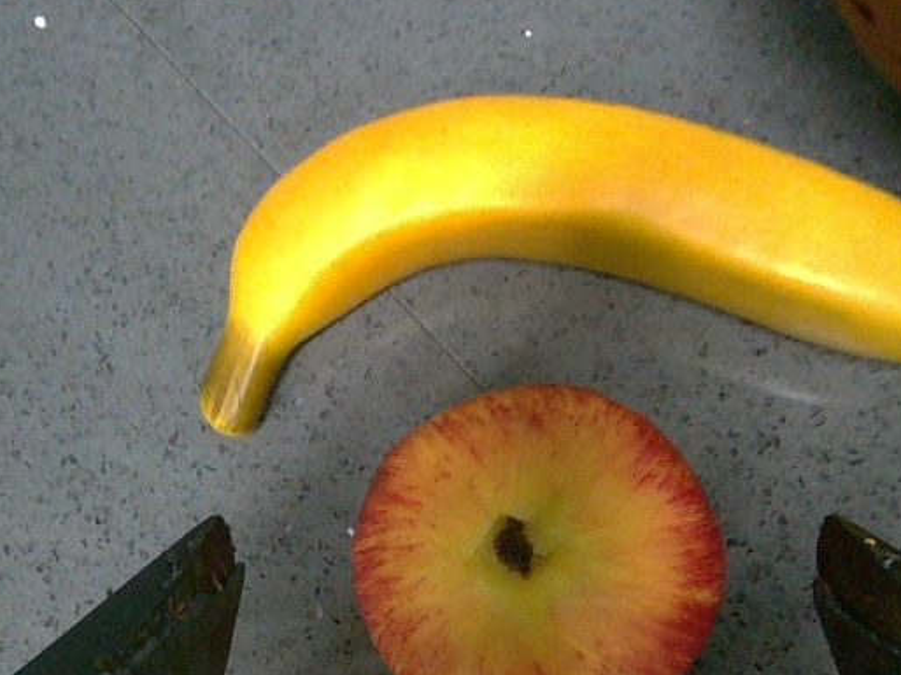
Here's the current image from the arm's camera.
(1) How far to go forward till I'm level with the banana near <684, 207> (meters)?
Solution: 0.076
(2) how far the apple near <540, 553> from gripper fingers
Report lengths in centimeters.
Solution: 1.2
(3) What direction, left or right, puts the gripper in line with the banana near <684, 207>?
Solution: right
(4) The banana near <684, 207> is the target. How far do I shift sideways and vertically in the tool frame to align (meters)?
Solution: right by 0.044 and up by 0.025
